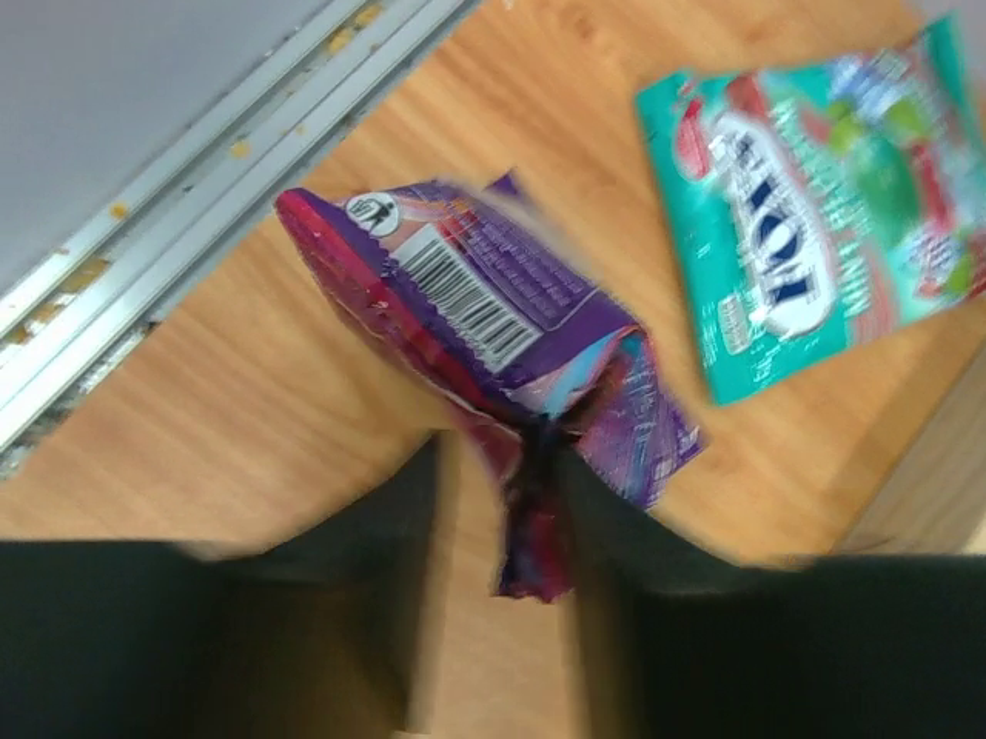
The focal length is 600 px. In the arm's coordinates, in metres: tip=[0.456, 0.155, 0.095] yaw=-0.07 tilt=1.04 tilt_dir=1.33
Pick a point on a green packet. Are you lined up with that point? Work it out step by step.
Green packet: at (823, 185)
Where the gripper would land if it went straight down: (499, 449)
Error right in the image ~ 0.152 m
Error up in the image ~ 0.115 m
Image right, in the arm's axes = (cos(yaw), sin(yaw)) = (cos(-0.07), sin(-0.07)) = (0.998, -0.070)
Image up, in the arm's axes = (-sin(yaw), cos(yaw)) = (0.070, 0.998)
Move = error right * image right + error up * image up = 0.152 * (0.998, -0.070) + 0.115 * (0.070, 0.998) = (0.160, 0.104) m
New position = tip + move = (0.456, 0.155) + (0.160, 0.104) = (0.616, 0.259) m
Distance to move = sqrt(0.160**2 + 0.104**2) = 0.191 m
Lined up (within 0.02 m)? 0.191 >= 0.02, so no
